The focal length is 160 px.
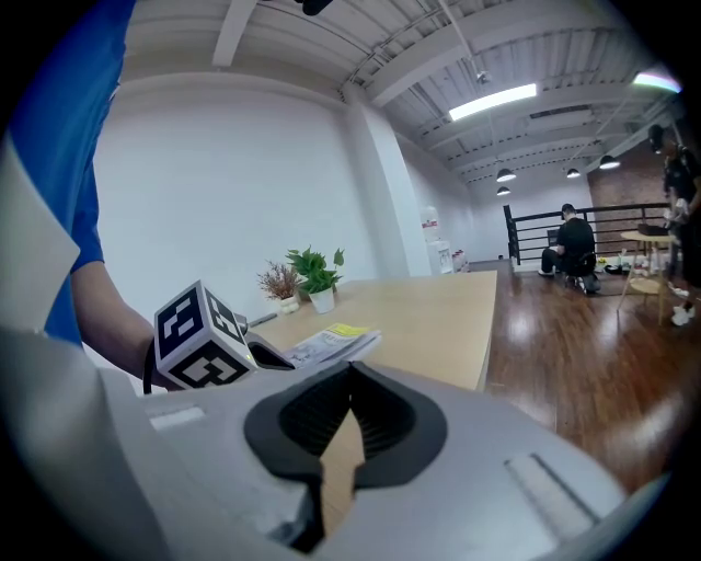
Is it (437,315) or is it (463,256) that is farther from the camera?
(463,256)

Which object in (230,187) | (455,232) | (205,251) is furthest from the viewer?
(455,232)

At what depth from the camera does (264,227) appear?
3.065ft

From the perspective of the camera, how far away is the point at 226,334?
0.378ft

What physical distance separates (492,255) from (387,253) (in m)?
4.788

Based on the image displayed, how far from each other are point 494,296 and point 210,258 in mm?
1247

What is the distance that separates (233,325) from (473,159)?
5.880 metres

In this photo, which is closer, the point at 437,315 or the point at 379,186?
the point at 437,315

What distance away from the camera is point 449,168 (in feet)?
12.900

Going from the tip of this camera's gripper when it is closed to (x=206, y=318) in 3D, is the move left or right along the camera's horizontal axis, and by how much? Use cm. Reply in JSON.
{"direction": "left", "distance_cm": 10.6}

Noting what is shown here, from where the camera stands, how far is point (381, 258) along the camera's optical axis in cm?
166.4

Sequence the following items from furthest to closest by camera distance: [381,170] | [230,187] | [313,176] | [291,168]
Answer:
[381,170]
[313,176]
[291,168]
[230,187]

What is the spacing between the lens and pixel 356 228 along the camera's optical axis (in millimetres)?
1465

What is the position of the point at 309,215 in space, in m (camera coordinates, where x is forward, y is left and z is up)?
(1.153, 0.324, 0.475)

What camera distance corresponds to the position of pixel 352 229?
56.31 inches

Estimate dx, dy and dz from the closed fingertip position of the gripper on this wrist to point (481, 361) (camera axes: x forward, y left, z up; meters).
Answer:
(0.111, -0.220, -0.082)

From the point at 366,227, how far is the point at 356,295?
3.058ft

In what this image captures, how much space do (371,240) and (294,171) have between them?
919mm

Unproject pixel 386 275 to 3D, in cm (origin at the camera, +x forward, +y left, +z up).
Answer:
(169.0, -34.0, 4.1)

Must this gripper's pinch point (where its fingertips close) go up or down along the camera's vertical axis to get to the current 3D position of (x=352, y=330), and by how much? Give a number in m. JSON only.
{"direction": "down", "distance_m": 0.087}

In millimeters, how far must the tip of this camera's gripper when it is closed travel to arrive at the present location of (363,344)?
272

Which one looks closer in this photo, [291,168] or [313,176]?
[291,168]

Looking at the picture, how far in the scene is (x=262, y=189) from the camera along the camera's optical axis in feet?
3.012

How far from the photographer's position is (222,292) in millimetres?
766

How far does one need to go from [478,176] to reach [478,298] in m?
6.040

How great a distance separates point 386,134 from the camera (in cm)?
150.0

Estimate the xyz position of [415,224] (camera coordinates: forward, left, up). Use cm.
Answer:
(168.0, -67.7, 60.2)
